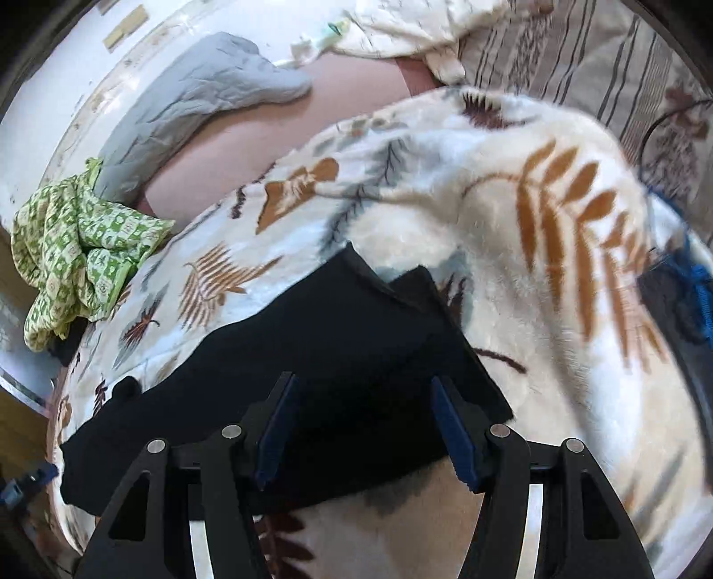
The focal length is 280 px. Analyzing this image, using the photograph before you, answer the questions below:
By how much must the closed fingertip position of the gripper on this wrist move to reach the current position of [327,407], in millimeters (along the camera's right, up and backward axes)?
(-19, -15, -5)

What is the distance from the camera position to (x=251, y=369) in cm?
16.7

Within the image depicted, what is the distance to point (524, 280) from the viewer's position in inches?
4.73

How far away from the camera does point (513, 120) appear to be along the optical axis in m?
0.181

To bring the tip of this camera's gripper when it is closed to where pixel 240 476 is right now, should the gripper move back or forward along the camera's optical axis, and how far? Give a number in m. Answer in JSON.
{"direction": "back", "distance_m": 0.071}

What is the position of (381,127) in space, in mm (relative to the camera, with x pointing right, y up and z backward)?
(29, 278, -359)

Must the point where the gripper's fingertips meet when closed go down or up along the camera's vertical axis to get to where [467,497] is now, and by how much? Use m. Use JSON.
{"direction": "down", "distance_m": 0.049}

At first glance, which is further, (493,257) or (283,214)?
(283,214)

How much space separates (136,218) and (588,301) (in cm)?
68.7

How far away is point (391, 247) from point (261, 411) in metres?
0.153

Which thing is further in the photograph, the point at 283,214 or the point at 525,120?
the point at 283,214

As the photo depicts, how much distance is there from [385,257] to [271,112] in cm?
44.4

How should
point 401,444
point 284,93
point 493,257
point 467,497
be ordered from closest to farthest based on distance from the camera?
point 467,497, point 401,444, point 493,257, point 284,93

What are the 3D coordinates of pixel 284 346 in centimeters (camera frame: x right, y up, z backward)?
(-4.9, -2.5, -16.8)

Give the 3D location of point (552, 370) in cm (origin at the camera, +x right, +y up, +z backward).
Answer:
(8.8, -3.0, -10.4)

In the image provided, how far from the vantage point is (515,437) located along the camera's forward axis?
68 millimetres

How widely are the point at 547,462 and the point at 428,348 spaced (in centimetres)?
8.4

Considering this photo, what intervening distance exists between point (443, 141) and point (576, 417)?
200 millimetres

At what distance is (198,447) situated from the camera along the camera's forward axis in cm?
6.7

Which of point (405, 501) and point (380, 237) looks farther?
point (380, 237)

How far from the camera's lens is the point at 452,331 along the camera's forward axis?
0.138m

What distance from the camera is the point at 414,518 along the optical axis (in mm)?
97

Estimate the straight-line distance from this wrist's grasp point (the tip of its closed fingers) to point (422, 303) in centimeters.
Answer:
5.7

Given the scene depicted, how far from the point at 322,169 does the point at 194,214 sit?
365mm

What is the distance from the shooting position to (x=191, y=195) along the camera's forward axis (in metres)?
0.475

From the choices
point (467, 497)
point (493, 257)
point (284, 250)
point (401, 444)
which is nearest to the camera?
point (467, 497)

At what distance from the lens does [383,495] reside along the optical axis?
109mm
